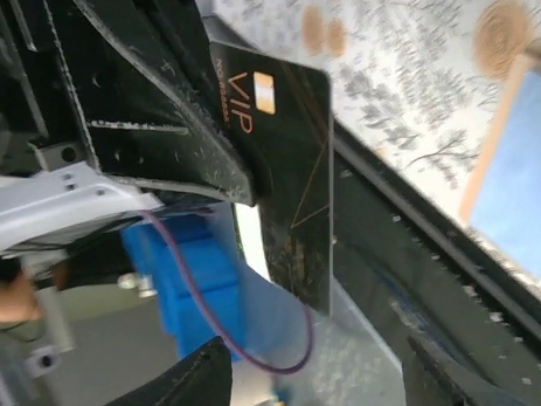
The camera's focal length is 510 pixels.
Prompt: How far is the card displaced sideways from the gripper fingers?
Response: The off-center distance of the card from the gripper centerline is 12 millimeters left.

Prompt: How far to go forward till I'm level with the card?
Response: In the gripper's forward direction, the gap from the tips to the card measures 50 millimeters.

